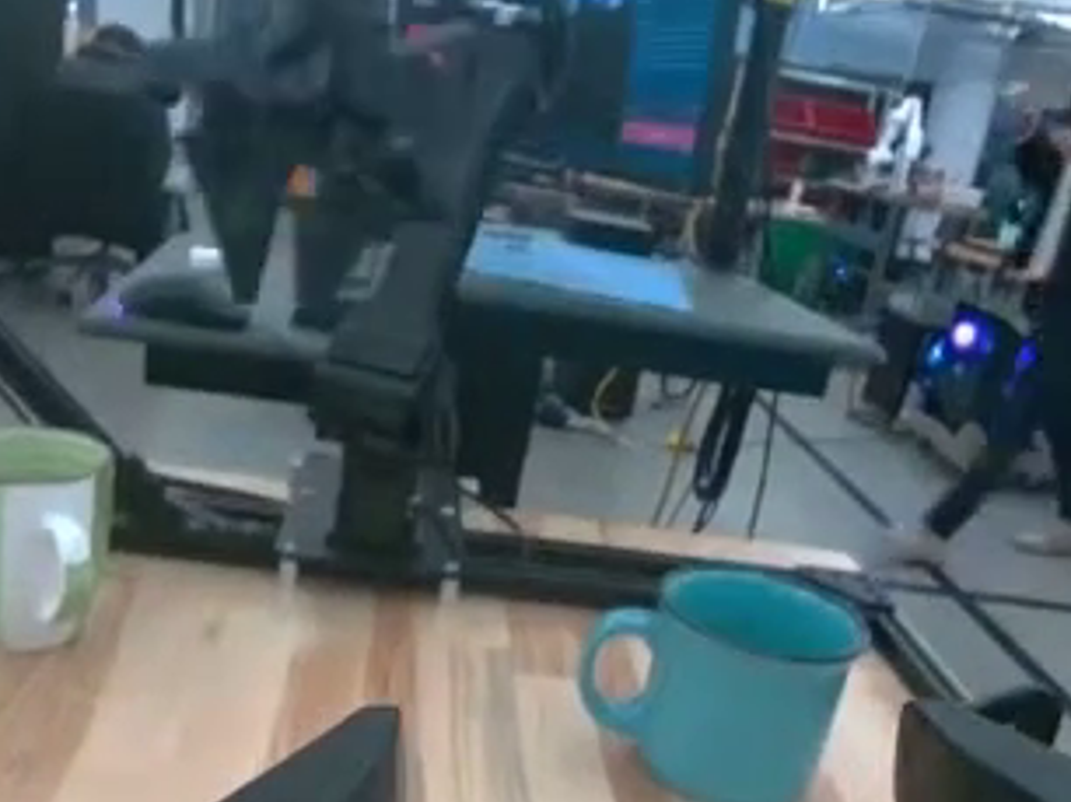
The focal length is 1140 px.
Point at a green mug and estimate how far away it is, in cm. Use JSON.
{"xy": [22, 541], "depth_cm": 57.3}
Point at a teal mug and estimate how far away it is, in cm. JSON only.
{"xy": [726, 684], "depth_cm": 56.3}
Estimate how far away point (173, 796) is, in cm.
52.4
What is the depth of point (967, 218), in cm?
515.0
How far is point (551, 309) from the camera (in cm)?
109.6
